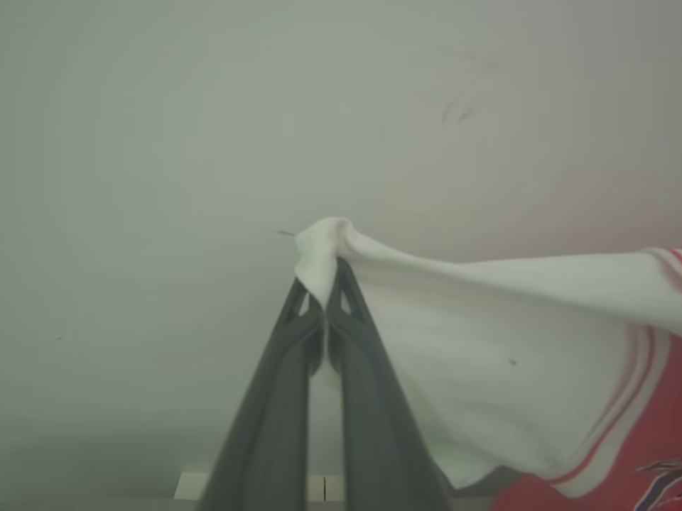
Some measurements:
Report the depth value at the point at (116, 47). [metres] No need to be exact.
Approximately 0.22 m.

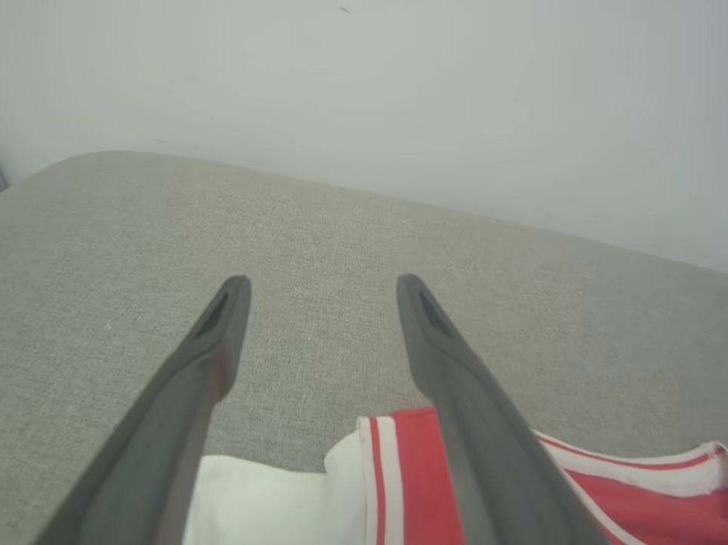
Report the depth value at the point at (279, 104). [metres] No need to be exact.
Approximately 0.53 m.

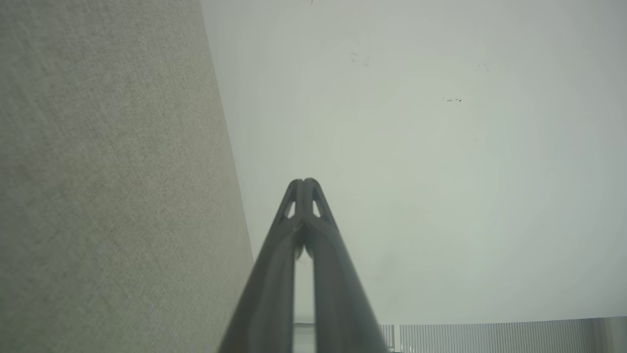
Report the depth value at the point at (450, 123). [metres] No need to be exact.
Approximately 0.62 m.

